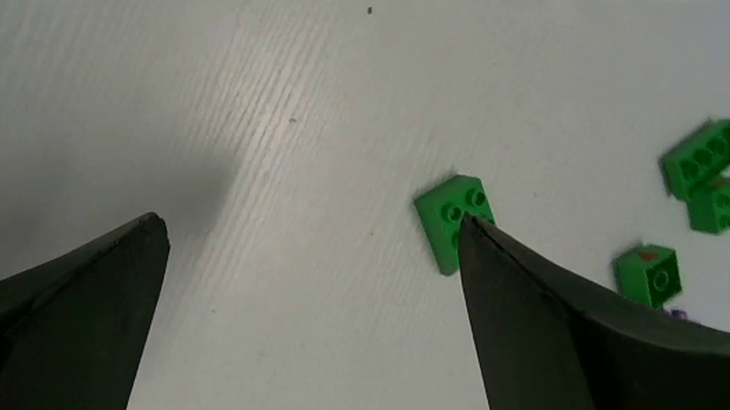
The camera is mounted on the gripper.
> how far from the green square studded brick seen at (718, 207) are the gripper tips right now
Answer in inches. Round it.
14 in
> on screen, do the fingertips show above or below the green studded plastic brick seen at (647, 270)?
above
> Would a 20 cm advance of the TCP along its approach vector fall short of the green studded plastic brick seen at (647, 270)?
no
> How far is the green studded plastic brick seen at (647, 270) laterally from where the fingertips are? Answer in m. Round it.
right 0.21 m
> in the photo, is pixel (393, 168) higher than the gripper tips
yes
